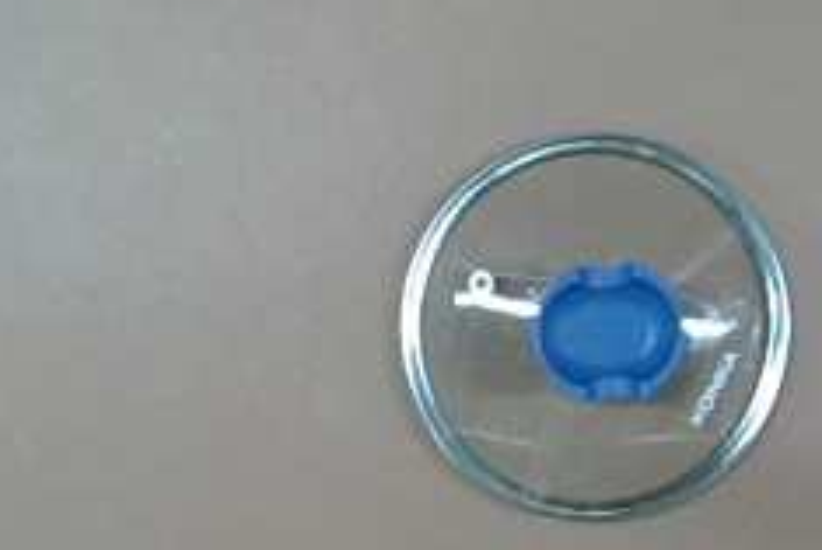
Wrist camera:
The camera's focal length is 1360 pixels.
> From which side should air be blown at the lid to move it toward the photo's middle, right or left?
right
> Pushing the lid from its left side in the image, would it travel toward the edge or the middle of the photo?
the edge
